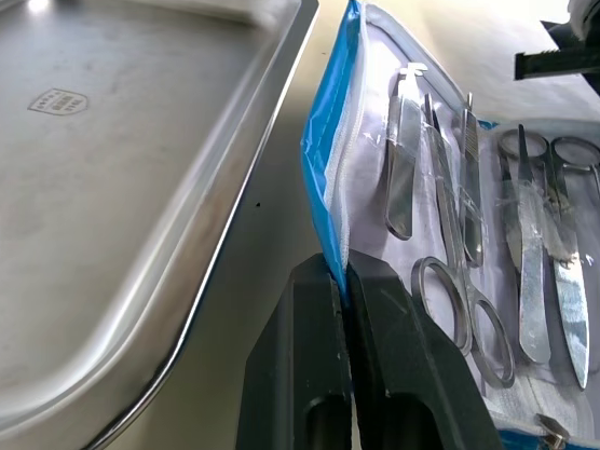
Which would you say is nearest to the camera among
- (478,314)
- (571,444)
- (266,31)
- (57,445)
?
(57,445)

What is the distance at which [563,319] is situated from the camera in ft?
0.417

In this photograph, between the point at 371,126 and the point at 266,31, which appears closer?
the point at 371,126

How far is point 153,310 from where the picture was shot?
9.9 centimetres

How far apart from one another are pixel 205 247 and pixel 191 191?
5.1cm

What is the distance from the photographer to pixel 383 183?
0.386ft

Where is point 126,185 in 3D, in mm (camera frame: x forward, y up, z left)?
(160, 15, 65)

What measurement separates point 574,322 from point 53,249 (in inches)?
6.42

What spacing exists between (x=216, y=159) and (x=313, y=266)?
96mm

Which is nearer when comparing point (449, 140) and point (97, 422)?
point (97, 422)

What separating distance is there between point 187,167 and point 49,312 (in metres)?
0.073

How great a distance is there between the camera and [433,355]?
64 millimetres

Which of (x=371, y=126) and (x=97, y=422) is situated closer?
(x=97, y=422)

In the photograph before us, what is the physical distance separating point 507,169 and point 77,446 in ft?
0.572

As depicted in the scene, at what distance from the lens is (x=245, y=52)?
242 millimetres

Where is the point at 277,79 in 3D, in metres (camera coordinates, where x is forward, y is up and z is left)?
(0.182, 0.062, 0.009)

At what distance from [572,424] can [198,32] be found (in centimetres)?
25.8

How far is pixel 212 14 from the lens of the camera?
0.897ft

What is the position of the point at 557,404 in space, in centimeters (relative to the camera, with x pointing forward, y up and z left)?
(11.0, -4.6, -6.6)

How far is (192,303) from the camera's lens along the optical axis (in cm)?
10.0

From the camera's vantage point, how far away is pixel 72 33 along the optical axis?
241mm

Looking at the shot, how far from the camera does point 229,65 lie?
0.232 meters

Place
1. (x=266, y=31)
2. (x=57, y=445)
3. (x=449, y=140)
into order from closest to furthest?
(x=57, y=445), (x=449, y=140), (x=266, y=31)
